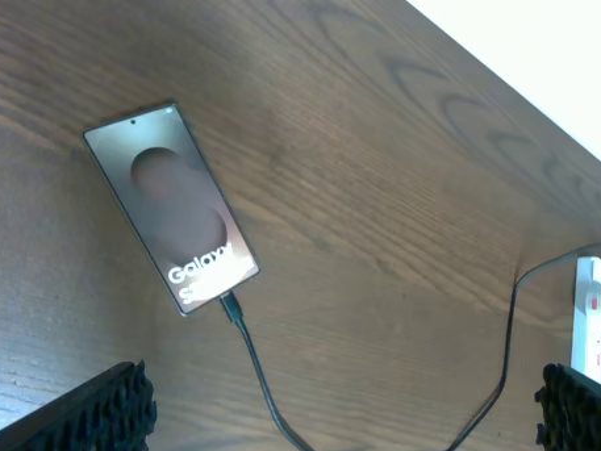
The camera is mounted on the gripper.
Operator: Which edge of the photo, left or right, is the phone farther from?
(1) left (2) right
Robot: (2)
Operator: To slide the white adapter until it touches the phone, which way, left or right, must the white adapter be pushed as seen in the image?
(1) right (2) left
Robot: (2)
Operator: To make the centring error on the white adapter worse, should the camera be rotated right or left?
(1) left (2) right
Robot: (1)
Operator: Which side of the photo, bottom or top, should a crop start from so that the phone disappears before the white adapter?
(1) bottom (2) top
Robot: (2)
